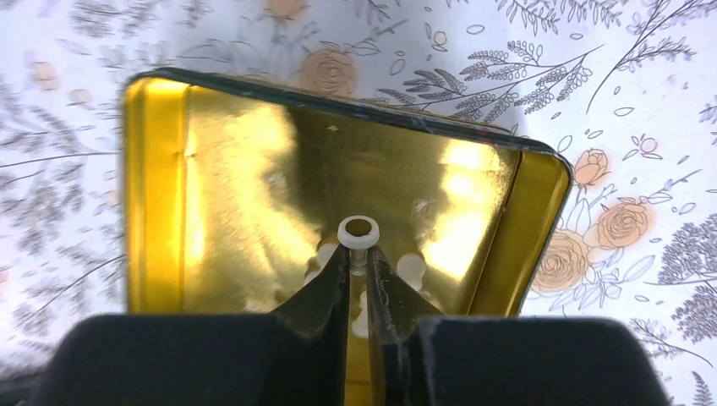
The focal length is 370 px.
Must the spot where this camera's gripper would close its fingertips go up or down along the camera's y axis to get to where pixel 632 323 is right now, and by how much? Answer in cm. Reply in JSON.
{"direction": "down", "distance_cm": 5.2}

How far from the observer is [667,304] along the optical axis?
0.213 meters

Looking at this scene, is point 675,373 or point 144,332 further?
point 675,373

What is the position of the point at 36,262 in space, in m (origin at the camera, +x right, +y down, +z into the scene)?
(-0.194, 0.033, 0.215)

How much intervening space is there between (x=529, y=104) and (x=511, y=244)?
2.73 inches

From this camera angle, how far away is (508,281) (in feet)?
0.557

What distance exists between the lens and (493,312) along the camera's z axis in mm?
179

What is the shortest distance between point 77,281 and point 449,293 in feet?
0.730

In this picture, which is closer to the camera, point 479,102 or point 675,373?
point 479,102

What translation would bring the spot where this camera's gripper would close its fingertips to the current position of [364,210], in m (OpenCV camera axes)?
(0.002, -0.017, 0.046)

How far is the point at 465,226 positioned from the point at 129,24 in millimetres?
194

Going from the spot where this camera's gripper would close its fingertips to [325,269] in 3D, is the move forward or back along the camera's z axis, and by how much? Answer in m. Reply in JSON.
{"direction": "back", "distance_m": 0.038}

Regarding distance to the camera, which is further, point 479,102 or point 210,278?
point 210,278

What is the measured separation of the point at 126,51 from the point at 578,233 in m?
0.252

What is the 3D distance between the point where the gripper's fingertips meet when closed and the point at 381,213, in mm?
50

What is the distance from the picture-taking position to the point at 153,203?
16.4cm

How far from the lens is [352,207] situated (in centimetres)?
19.5

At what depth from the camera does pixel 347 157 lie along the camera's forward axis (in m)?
0.187

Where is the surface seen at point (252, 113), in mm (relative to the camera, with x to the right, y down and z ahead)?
(-54, -46, 181)

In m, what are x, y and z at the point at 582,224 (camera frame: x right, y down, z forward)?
(0.120, 0.009, 0.198)

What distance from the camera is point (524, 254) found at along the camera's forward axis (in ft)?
0.517

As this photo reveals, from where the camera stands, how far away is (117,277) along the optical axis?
0.711 feet

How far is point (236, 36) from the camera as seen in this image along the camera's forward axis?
173 millimetres

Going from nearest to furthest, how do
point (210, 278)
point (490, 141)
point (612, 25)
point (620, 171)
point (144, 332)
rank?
point (144, 332), point (490, 141), point (612, 25), point (620, 171), point (210, 278)

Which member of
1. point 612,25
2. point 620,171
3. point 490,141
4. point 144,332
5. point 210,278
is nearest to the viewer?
point 144,332

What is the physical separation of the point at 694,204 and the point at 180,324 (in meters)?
0.251

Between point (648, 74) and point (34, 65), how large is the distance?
0.982 ft
